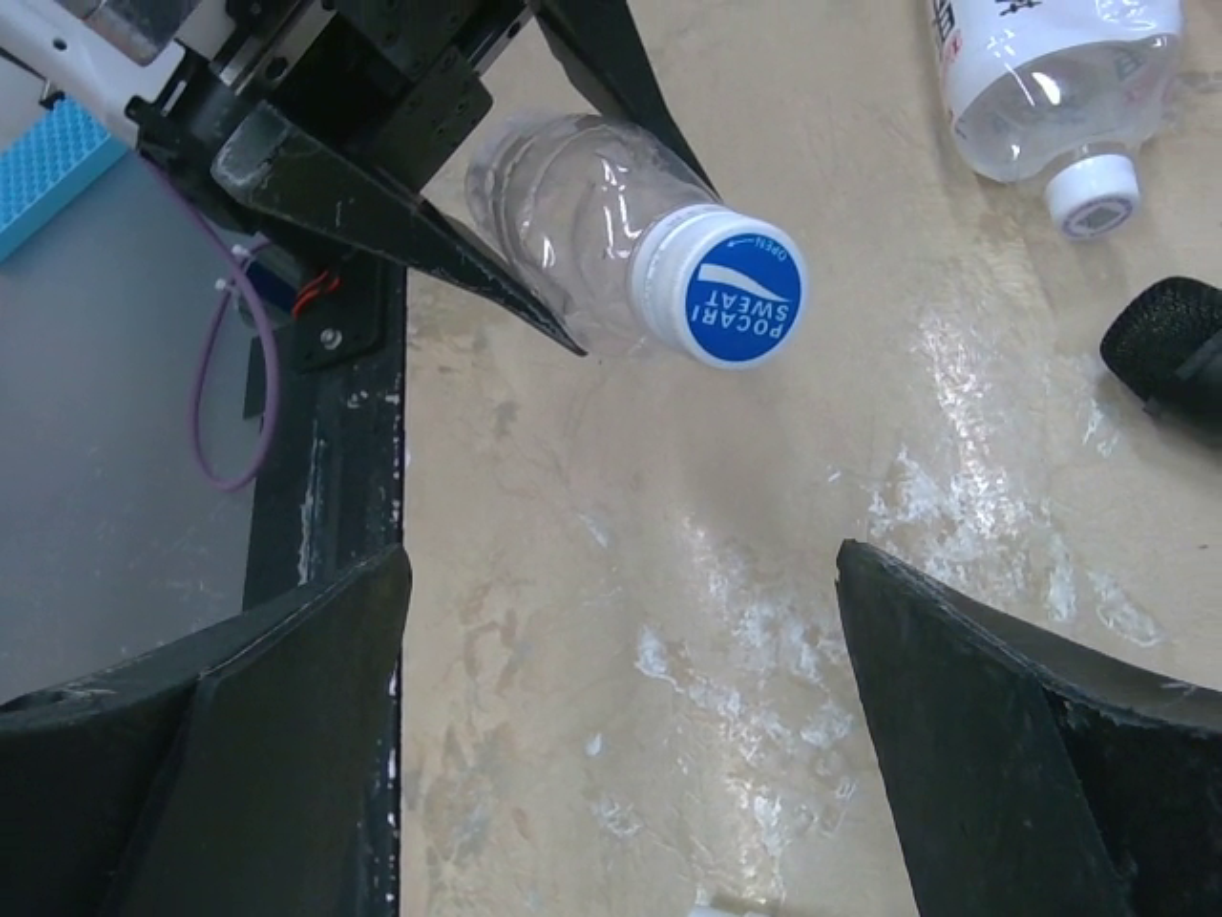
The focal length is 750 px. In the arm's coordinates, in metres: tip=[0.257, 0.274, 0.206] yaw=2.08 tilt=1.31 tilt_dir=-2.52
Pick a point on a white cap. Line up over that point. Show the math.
White cap: at (718, 276)
Where the gripper would land: (804, 683)
Gap right in the picture ~ 0.029 m (measured in the arm's xy plane; from this camera angle, the point appears left of the landing spot)
Gap up in the picture ~ 0.046 m
Picture right, in the arm's axes = (cos(yaw), sin(yaw)) = (cos(2.08), sin(2.08)) = (-0.487, 0.873)
Picture up, in the arm's axes = (-sin(yaw), cos(yaw)) = (-0.873, -0.487)
Move = gap right * picture right + gap up * picture up = 0.029 * (-0.487, 0.873) + 0.046 * (-0.873, -0.487) = (-0.054, 0.003) m
New position = tip + move = (0.257, 0.274) + (-0.054, 0.003) = (0.203, 0.277) m
Length of the move = sqrt((-0.054)**2 + 0.003**2) = 0.054 m
Lined up before the move (within 0.02 m)? 0.054 >= 0.02, so no
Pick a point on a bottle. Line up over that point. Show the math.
Bottle: at (1054, 85)
Where the gripper would land: (804, 683)
Gap right in the picture ~ 0.131 m
Gap up in the picture ~ 0.213 m
Picture right, in the arm's axes = (cos(yaw), sin(yaw)) = (cos(2.08), sin(2.08)) = (-0.487, 0.873)
Picture up, in the arm's axes = (-sin(yaw), cos(yaw)) = (-0.873, -0.487)
Move = gap right * picture right + gap up * picture up = 0.131 * (-0.487, 0.873) + 0.213 * (-0.873, -0.487) = (-0.250, 0.011) m
New position = tip + move = (0.257, 0.274) + (-0.250, 0.011) = (0.007, 0.285) m
Length of the move = sqrt((-0.250)**2 + 0.011**2) = 0.250 m
Lined up before the move (within 0.02 m)? 0.250 >= 0.02, so no
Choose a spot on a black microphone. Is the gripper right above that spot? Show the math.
Black microphone: at (1165, 342)
Where the gripper would land: (804, 683)
Gap right in the picture ~ 0.146 m
Gap up in the picture ~ 0.103 m
Picture right, in the arm's axes = (cos(yaw), sin(yaw)) = (cos(2.08), sin(2.08)) = (-0.487, 0.873)
Picture up, in the arm's axes = (-sin(yaw), cos(yaw)) = (-0.873, -0.487)
Move = gap right * picture right + gap up * picture up = 0.146 * (-0.487, 0.873) + 0.103 * (-0.873, -0.487) = (-0.161, 0.077) m
New position = tip + move = (0.257, 0.274) + (-0.161, 0.077) = (0.096, 0.351) m
Length of the move = sqrt((-0.161)**2 + 0.077**2) = 0.178 m
Lined up (within 0.02 m)? 0.178 >= 0.02, so no
